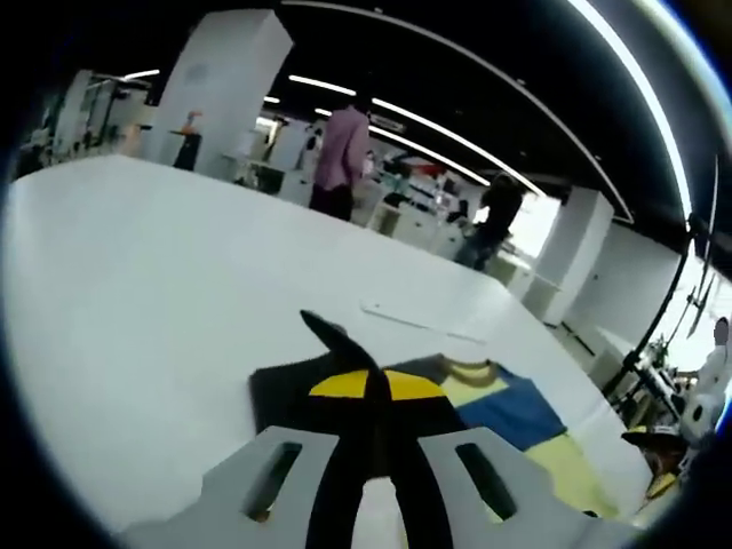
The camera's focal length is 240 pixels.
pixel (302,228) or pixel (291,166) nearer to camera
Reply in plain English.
Looking at pixel (302,228) and pixel (291,166), what sits nearer the lens is pixel (302,228).
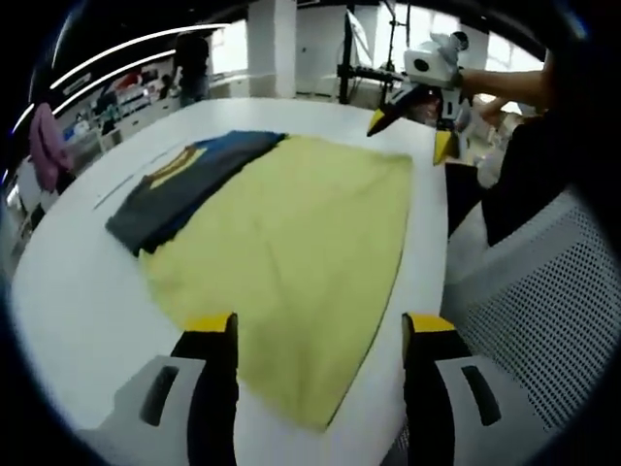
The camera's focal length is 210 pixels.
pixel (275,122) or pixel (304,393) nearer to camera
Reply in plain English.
Looking at pixel (275,122) and pixel (304,393), what sits nearer the lens is pixel (304,393).
